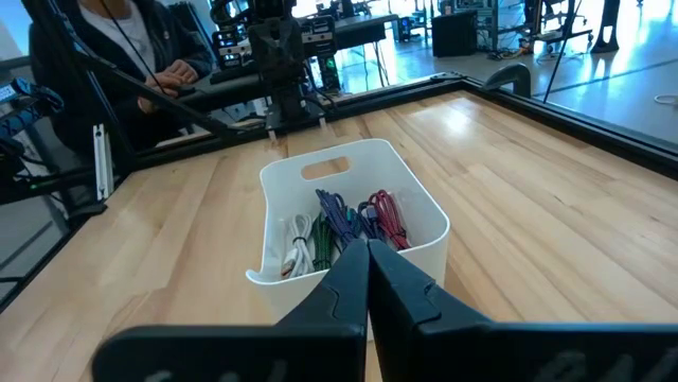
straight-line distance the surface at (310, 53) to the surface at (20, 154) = 66.6 cm
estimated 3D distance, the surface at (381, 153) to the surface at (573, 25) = 429.8 cm
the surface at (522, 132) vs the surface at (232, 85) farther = The surface at (232, 85)
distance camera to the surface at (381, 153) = 36.8 cm
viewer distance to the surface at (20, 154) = 72.2 cm
